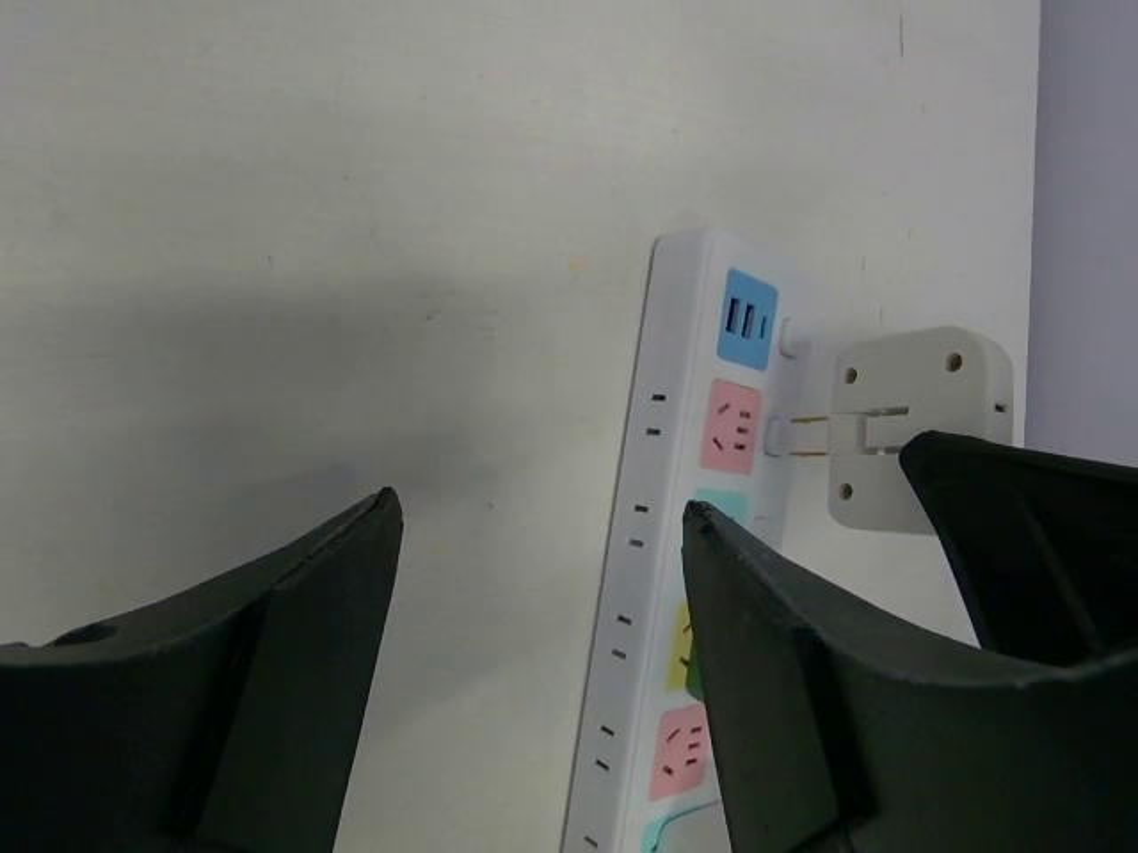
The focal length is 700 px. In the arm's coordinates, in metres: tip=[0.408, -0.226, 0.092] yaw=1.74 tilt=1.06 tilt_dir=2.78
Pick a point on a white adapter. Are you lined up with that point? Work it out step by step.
White adapter: at (943, 377)
Where the gripper would land if lowered vertically: (378, 483)
Offset right in the image ≈ 0.129 m
Offset up in the image ≈ 0.034 m
Image right, in the arm's axes = (cos(yaw), sin(yaw)) = (cos(1.74), sin(1.74)) = (-0.168, 0.986)
Image up, in the arm's axes = (-sin(yaw), cos(yaw)) = (-0.986, -0.168)
Move = offset right · image right + offset up · image up = 0.129 · (-0.168, 0.986) + 0.034 · (-0.986, -0.168) = (-0.055, 0.121) m
Goal = tip + move = (0.408, -0.226) + (-0.055, 0.121) = (0.353, -0.105) m
Length of the move = √((-0.055)² + 0.121²) = 0.133 m
Lined up (within 0.02 m)? 0.133 ≥ 0.02, so no
